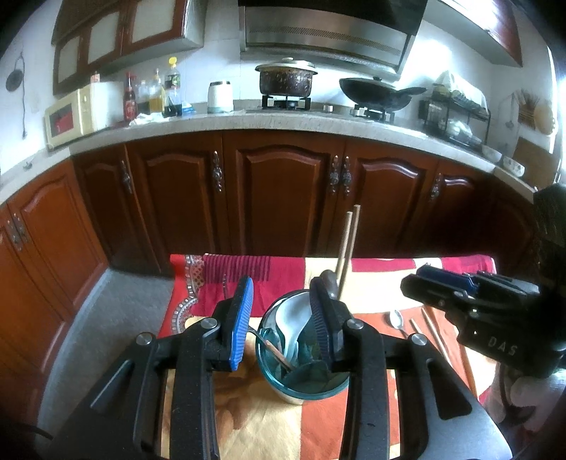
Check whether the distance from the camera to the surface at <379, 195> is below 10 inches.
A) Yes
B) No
B
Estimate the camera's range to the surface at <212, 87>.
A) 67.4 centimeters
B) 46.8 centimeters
A
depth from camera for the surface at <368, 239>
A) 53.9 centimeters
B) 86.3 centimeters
B
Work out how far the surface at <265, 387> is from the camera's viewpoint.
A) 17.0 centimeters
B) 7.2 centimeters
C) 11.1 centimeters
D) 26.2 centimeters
D
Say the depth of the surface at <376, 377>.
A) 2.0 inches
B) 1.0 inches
A
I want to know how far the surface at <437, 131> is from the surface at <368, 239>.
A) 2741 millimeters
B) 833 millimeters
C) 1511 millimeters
B
